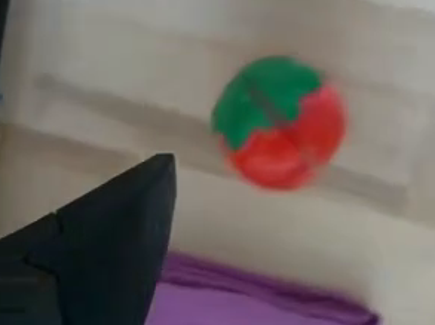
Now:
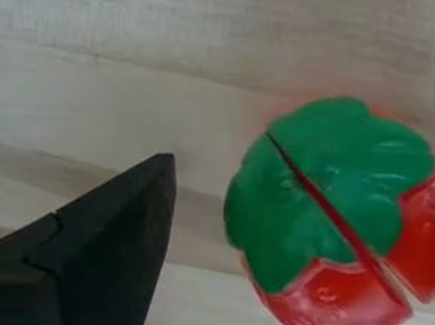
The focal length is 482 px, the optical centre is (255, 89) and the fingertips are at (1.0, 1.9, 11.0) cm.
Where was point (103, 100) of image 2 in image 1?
[140, 56]
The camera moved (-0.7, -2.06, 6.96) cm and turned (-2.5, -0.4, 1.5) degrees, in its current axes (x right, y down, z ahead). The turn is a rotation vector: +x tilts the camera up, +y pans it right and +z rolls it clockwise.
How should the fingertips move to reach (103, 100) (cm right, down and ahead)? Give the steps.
Same point in image 1: (140, 56)
Lens distortion: small
With the camera's turn undone = (140, 56) rotated by (2.5, 0.4, -1.5) degrees = (142, 38)
Shift in y = 38 - 100 = -62 px
Pixels from centre = 38 - 89 = -51 px
Depth = (focal length * move down - pixels from centre * move ahead) / shift = (482 * (-2.06) - (-51) * 6.96) / (-62) = (-992.92 - (-354.96)) / (-62) = -637.96 / (-62) = 10.3 cm
Right of the camera = (x - centre x) * depth / focal length = (103 - 255) * 10.3 / 482 = -3.2 cm
Down from the camera = (y - centre y) * depth / focal length = (100 - 89) * 10.3 / 482 = 0.2 cm
From the fingertips = (right, down, depth) - fingertips = (-3.2, 0.2, 10.3) - (1.0, 1.9, 11.0) = (-4.2, -1.7, -0.7) cm
Would the fingertips close on that exact spot? no
